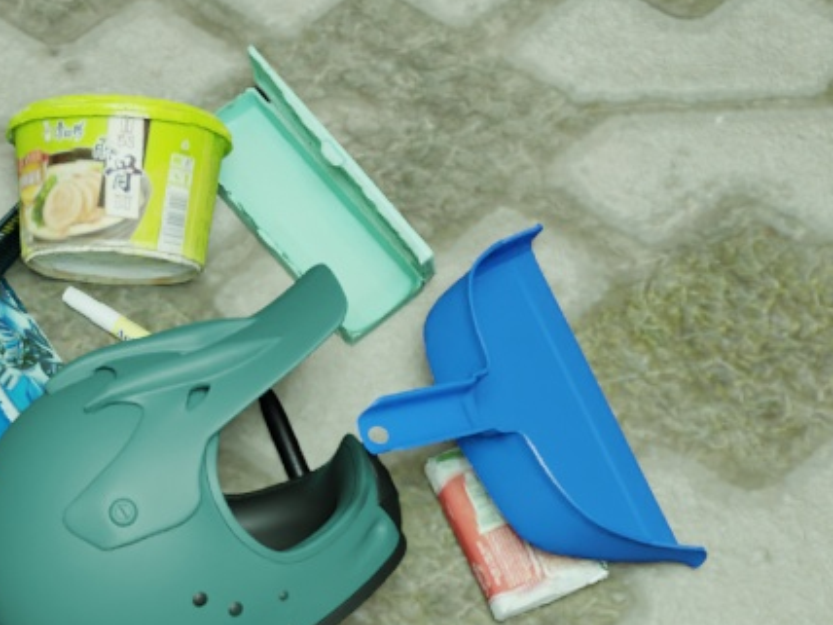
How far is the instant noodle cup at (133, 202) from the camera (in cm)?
114.7
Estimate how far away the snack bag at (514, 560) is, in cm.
114.0
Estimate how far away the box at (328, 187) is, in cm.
116.9
